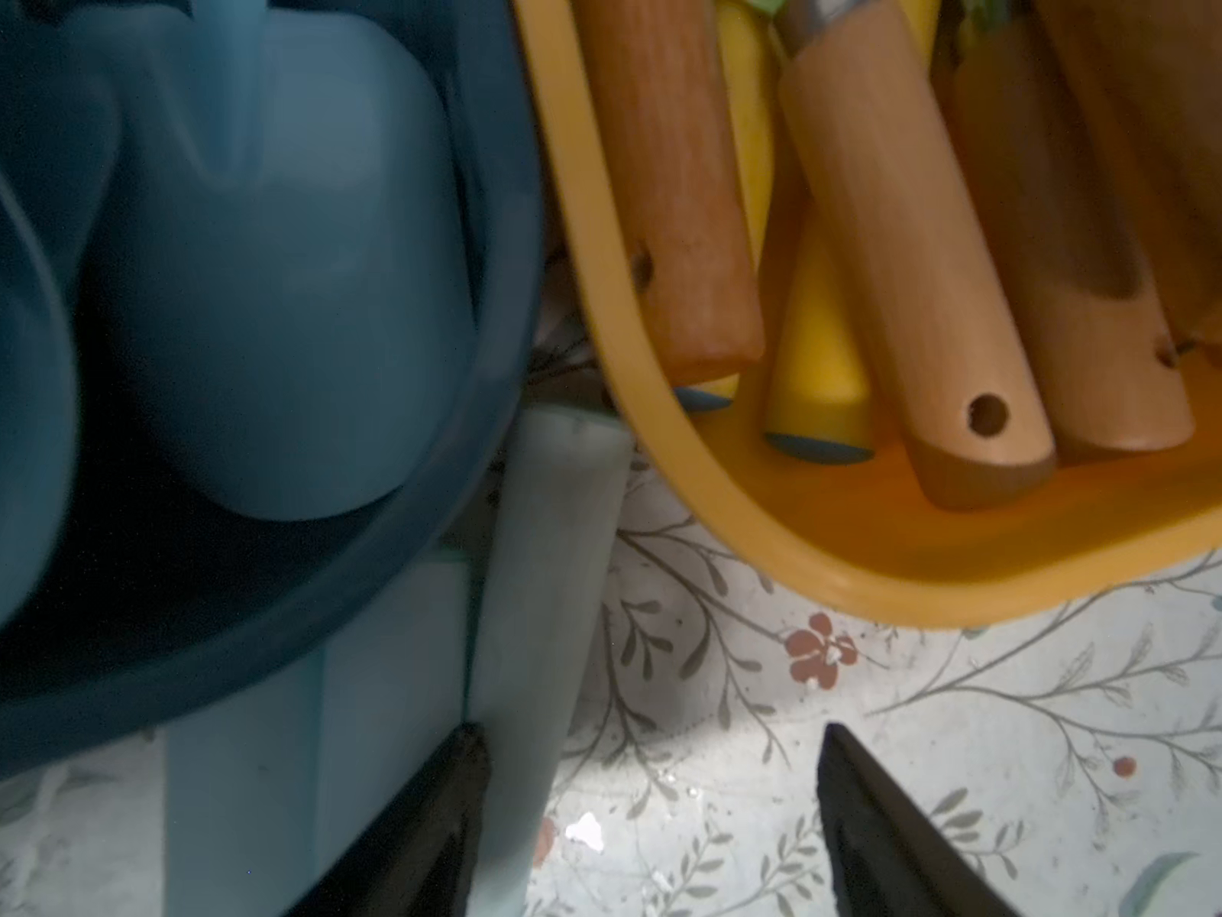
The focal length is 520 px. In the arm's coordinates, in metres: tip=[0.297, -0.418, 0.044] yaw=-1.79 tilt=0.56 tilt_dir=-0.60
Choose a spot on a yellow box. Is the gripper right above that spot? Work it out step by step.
Yellow box: pixel (1069, 523)
Going straight down, the gripper lands at: (621, 688)
Error right in the picture ~ 0.061 m
Error up in the picture ~ 0.040 m
Picture right, in the arm's axes = (cos(yaw), sin(yaw)) = (cos(-1.79), sin(-1.79)) = (-0.217, -0.976)
Picture up, in the arm's axes = (-sin(yaw), cos(yaw)) = (0.976, -0.217)
Move = error right * picture right + error up * picture up = 0.061 * (-0.217, -0.976) + 0.040 * (0.976, -0.217) = (0.026, -0.068) m
New position = tip + move = (0.297, -0.418) + (0.026, -0.068) = (0.323, -0.486) m
Distance to move = sqrt(0.026**2 + (-0.068)**2) = 0.073 m
Lined up (within 0.02 m)? 0.073 >= 0.02, so no
